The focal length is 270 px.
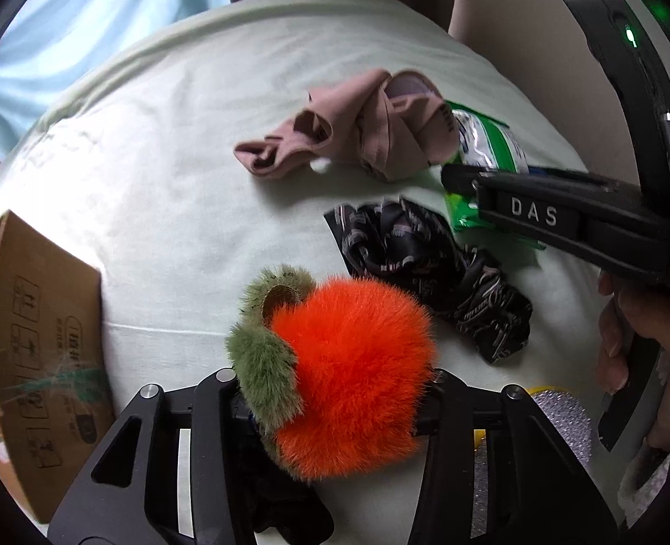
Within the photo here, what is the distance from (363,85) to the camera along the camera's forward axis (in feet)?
0.41

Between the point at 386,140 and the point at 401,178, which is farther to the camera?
the point at 401,178

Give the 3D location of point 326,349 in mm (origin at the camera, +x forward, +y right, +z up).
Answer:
(68, -2, -20)

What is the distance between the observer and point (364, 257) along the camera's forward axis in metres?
0.10

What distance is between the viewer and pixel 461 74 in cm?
22.3

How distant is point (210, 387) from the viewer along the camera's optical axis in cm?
7.0

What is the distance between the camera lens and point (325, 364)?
0.214 ft

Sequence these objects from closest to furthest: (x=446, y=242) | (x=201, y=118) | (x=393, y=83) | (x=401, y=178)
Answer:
(x=446, y=242), (x=393, y=83), (x=401, y=178), (x=201, y=118)

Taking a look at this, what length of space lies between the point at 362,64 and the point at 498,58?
1.399 feet

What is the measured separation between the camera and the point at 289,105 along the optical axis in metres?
0.19

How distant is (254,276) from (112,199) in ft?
0.53

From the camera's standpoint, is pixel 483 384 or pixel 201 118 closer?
pixel 483 384

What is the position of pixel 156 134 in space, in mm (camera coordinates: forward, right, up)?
(188, -171, 130)

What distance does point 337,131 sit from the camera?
13.3 centimetres

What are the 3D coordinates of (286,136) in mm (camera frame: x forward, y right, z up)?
(143, -29, 81)

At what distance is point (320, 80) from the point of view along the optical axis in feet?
0.68

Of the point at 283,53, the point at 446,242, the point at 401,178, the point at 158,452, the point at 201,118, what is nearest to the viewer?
the point at 158,452

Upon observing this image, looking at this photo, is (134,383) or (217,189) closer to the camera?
(134,383)

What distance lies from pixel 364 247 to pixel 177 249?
11.9 centimetres

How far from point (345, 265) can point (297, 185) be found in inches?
2.44

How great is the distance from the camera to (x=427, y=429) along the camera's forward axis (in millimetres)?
65

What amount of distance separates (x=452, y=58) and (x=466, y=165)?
264mm

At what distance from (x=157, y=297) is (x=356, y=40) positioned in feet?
1.18
